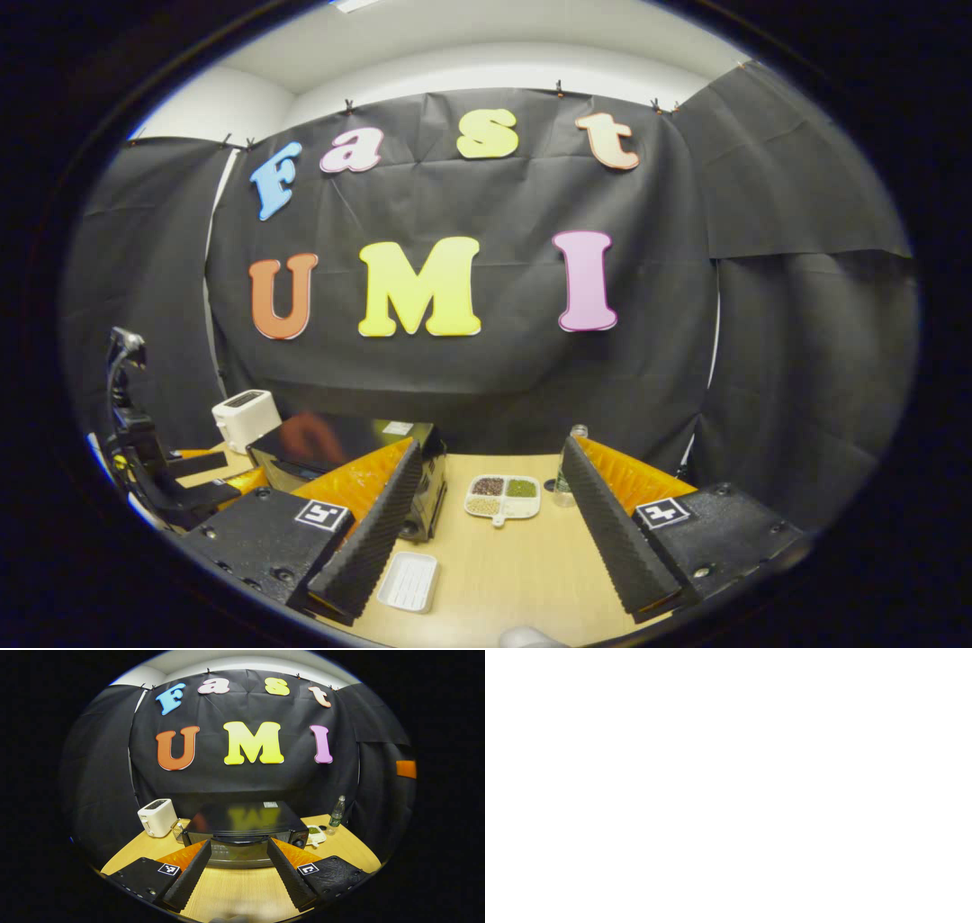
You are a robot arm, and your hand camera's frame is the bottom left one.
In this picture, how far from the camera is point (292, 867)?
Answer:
From the lens, point (292, 867) is about 69 millimetres away.
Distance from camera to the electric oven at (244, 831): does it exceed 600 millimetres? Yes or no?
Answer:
no
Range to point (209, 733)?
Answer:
From the lens, point (209, 733) is about 573 millimetres away.
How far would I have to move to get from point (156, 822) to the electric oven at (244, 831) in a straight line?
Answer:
Point (156, 822) and the electric oven at (244, 831) sit about 405 millimetres from each other.
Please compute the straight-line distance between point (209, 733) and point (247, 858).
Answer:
Taking depth into account, point (209, 733) and point (247, 858) are 653 millimetres apart.
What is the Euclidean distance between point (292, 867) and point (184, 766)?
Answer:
Measured in 3D, the distance from point (292, 867) to point (184, 766) is 682 millimetres.
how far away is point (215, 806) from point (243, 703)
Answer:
The actual distance between point (243, 703) and point (215, 806) is close to 652 millimetres.
